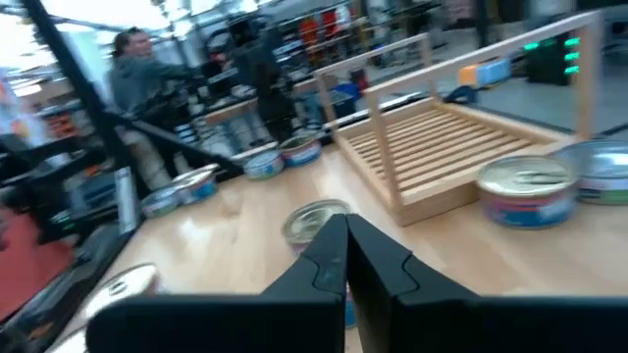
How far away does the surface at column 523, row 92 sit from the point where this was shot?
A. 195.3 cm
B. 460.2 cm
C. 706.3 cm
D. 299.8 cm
D
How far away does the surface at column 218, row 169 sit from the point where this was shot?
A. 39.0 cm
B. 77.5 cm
B
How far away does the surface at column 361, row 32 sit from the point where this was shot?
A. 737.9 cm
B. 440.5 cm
B
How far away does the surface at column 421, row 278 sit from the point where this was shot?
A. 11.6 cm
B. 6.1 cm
B
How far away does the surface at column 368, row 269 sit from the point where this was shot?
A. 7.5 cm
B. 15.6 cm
A
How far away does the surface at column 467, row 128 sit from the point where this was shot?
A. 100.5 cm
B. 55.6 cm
B
